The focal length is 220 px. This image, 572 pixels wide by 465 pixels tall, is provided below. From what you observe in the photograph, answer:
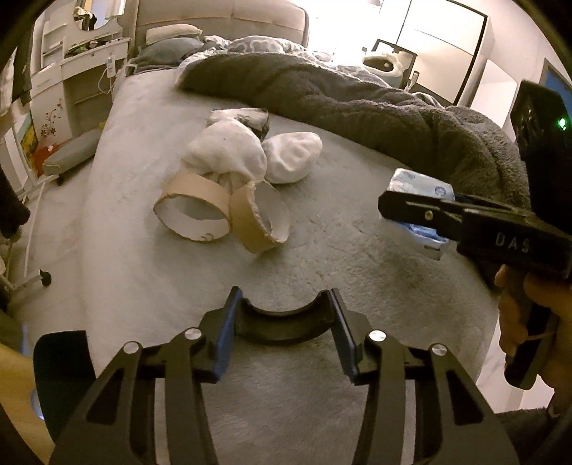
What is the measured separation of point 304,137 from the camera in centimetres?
19.9

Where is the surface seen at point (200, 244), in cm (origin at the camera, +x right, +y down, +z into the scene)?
(-5.9, 0.6, 14.8)

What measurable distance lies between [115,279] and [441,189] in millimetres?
262

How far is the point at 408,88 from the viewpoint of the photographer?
138.0 cm

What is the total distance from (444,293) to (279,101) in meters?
0.36

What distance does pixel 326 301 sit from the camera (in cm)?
11.1

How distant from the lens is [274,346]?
4.39 inches

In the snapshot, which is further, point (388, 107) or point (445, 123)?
point (388, 107)

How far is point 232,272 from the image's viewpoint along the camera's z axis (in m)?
0.14

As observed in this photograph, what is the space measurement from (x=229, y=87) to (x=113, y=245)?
1.176 ft

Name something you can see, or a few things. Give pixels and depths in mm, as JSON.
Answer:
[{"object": "dark patterned wrapper", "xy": [247, 120], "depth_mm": 163}, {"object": "pale sheet", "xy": [322, 250], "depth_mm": 163}, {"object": "grey fleece blanket", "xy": [358, 104], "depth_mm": 298}]

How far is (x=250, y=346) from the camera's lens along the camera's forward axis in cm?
10.9

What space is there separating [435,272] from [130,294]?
248 mm

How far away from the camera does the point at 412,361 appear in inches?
2.50

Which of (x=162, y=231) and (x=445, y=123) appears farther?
(x=445, y=123)

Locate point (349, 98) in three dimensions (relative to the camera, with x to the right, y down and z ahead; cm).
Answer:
(13.0, -27.6, 36.0)

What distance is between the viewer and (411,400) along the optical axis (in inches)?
3.71
